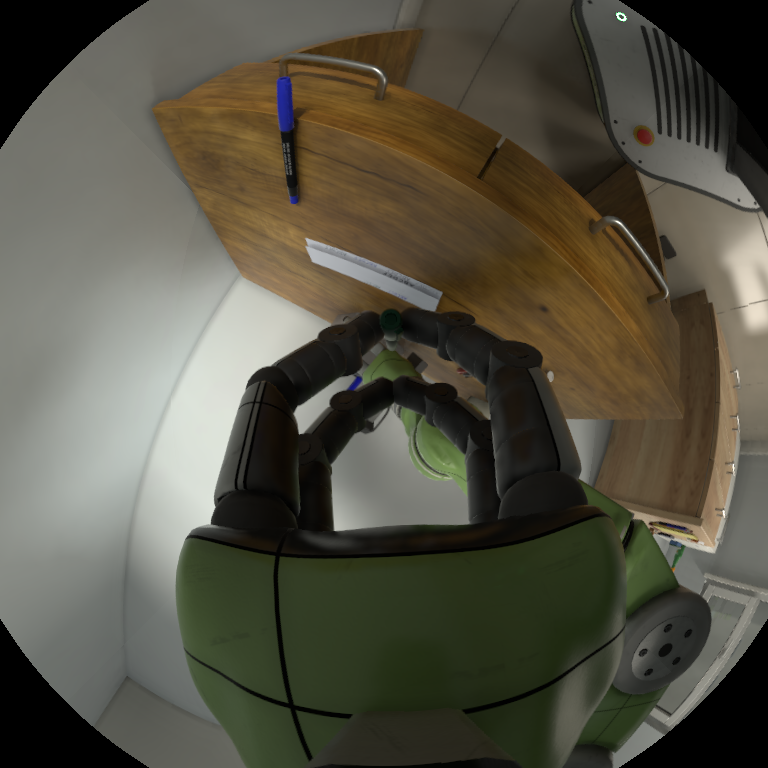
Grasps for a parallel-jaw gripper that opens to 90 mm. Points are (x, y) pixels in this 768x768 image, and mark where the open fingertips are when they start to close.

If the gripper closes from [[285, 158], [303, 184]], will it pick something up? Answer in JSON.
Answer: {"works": false, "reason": "slips"}

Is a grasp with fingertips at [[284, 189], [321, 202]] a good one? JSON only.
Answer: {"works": false, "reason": "off_balance"}

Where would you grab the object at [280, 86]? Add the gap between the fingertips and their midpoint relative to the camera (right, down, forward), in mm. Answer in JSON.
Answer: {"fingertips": [[277, 144], [306, 152]], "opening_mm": 32, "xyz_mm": [-76, -194, 154]}

